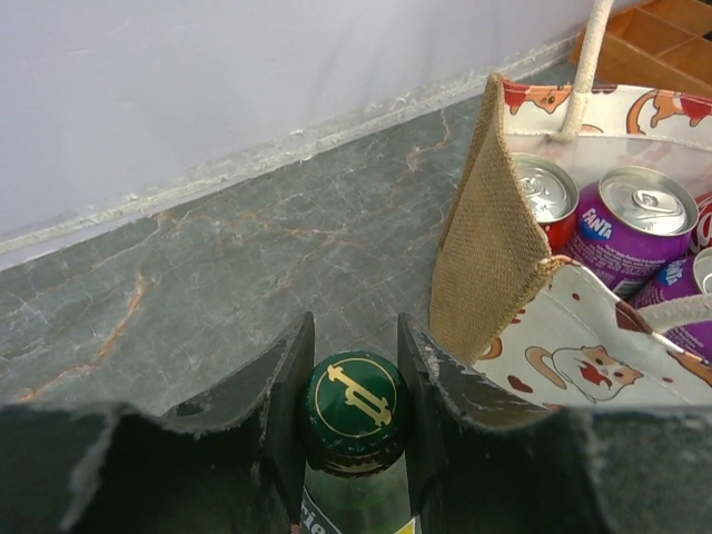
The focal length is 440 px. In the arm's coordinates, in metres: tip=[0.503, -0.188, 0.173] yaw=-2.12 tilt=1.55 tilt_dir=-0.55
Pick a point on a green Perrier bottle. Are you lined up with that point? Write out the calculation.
Green Perrier bottle: at (354, 416)
Spot straight below the gripper: (358, 447)
Error right in the picture ≈ 0.001 m
Error up in the picture ≈ -0.045 m, after correcting for the viewing angle (in raw pixels, the point is above the landing spot)
Picture right, in the arm's axes = (cos(yaw), sin(yaw)) = (cos(-2.12), sin(-2.12)) = (-0.522, -0.853)
Picture up, in the arm's axes = (-sin(yaw), cos(yaw)) = (0.853, -0.522)
Move = error right × picture right + error up × picture up = 0.001 × (-0.522, -0.853) + (-0.045) × (0.853, -0.522) = (-0.039, 0.023) m
Goal = tip + move = (0.503, -0.188) + (-0.039, 0.023) = (0.464, -0.165) m
Distance to move = √((-0.039)² + 0.023²) = 0.045 m
Lined up (within 0.02 m)? 0.045 ≥ 0.02, so no
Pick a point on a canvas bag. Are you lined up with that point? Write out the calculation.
Canvas bag: at (487, 299)
Spot straight below the gripper: (358, 447)
Error right in the picture ≈ 0.068 m
Error up in the picture ≈ 0.046 m
Picture right, in the arm's axes = (cos(yaw), sin(yaw)) = (cos(-2.12), sin(-2.12)) = (-0.522, -0.853)
Picture up, in the arm's axes = (-sin(yaw), cos(yaw)) = (0.853, -0.522)
Move = error right × picture right + error up × picture up = 0.068 × (-0.522, -0.853) + 0.046 × (0.853, -0.522) = (0.004, -0.082) m
Goal = tip + move = (0.503, -0.188) + (0.004, -0.082) = (0.507, -0.270) m
Distance to move = √(0.004² + (-0.082)²) = 0.082 m
Lined up (within 0.02 m)? 0.082 ≥ 0.02, so no
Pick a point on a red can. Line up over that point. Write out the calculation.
Red can: at (550, 189)
Spot straight below the gripper: (358, 447)
Error right in the picture ≈ 0.108 m
Error up in the picture ≈ 0.105 m
Picture right, in the arm's axes = (cos(yaw), sin(yaw)) = (cos(-2.12), sin(-2.12)) = (-0.522, -0.853)
Picture up, in the arm's axes = (-sin(yaw), cos(yaw)) = (0.853, -0.522)
Move = error right × picture right + error up × picture up = 0.108 × (-0.522, -0.853) + 0.105 × (0.853, -0.522) = (0.033, -0.147) m
Goal = tip + move = (0.503, -0.188) + (0.033, -0.147) = (0.536, -0.335) m
Distance to move = √(0.033² + (-0.147)²) = 0.151 m
Already lined up (within 0.02 m)? 0.151 ≥ 0.02, so no
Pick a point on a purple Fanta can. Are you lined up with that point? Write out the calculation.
Purple Fanta can: at (636, 216)
Spot straight below the gripper: (358, 447)
Error right in the picture ≈ 0.151 m
Error up in the picture ≈ 0.085 m
Picture right, in the arm's axes = (cos(yaw), sin(yaw)) = (cos(-2.12), sin(-2.12)) = (-0.522, -0.853)
Picture up, in the arm's axes = (-sin(yaw), cos(yaw)) = (0.853, -0.522)
Move = error right × picture right + error up × picture up = 0.151 × (-0.522, -0.853) + 0.085 × (0.853, -0.522) = (-0.006, -0.173) m
Goal = tip + move = (0.503, -0.188) + (-0.006, -0.173) = (0.497, -0.361) m
Distance to move = √((-0.006)² + (-0.173)²) = 0.173 m
Lined up (within 0.02 m)? 0.173 ≥ 0.02, so no
